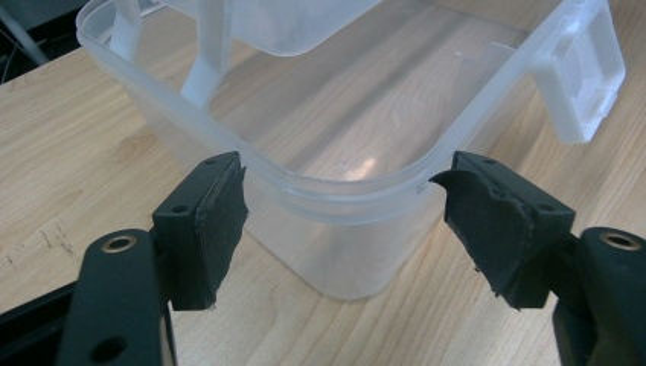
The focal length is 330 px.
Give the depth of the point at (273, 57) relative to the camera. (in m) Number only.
0.310
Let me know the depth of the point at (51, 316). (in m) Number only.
0.063
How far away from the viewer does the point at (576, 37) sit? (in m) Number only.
0.140
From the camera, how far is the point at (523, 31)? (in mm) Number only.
314
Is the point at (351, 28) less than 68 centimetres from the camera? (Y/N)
Y
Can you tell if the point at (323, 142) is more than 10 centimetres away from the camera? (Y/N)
Y
